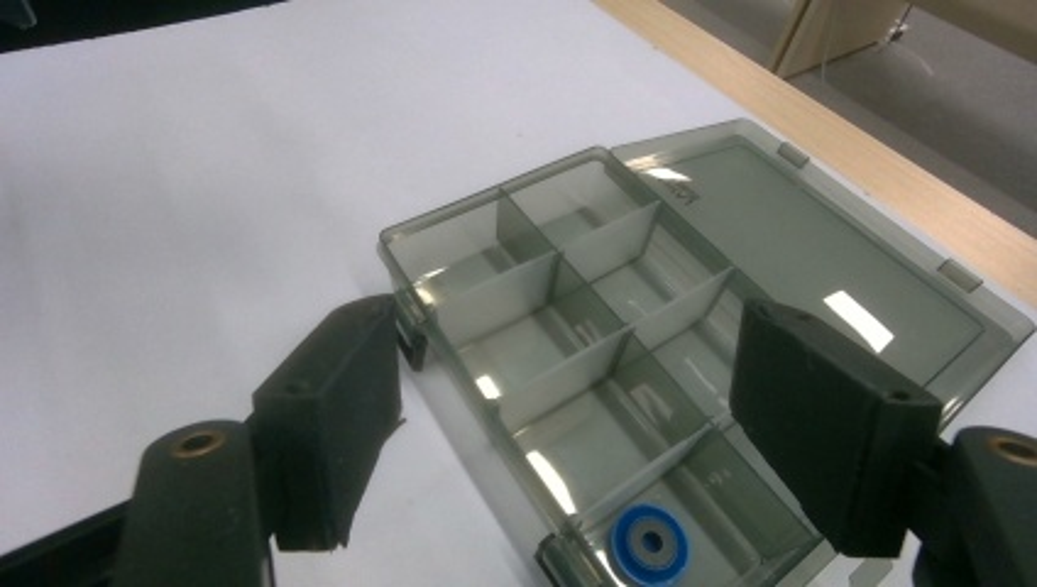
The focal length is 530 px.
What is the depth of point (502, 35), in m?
0.42
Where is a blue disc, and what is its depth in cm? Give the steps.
Location: (649, 544)
Opposite edges: (610, 545), (688, 545)
Apparent span = 688 - 610 = 78 px
True span ≈ 2.9 cm
Distance from the camera = focal length * true span / apparent span = 530 * 2.9 / 78 = 19.7 cm
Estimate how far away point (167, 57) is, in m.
0.37
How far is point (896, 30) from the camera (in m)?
1.75
